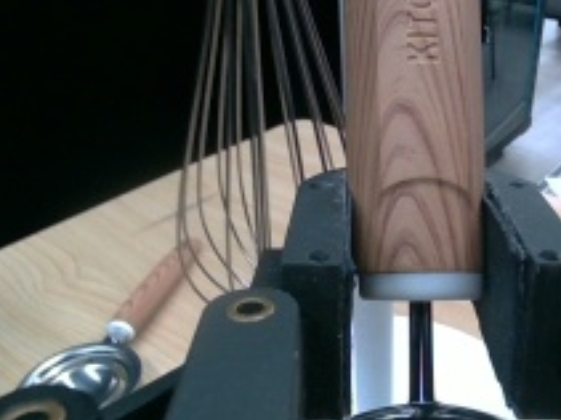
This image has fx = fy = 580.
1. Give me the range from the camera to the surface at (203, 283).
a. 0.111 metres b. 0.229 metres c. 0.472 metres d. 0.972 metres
c. 0.472 metres
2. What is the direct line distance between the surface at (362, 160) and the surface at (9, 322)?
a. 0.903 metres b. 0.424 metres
b. 0.424 metres
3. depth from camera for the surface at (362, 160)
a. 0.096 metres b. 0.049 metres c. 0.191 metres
a. 0.096 metres
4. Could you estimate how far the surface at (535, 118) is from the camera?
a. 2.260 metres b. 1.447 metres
a. 2.260 metres
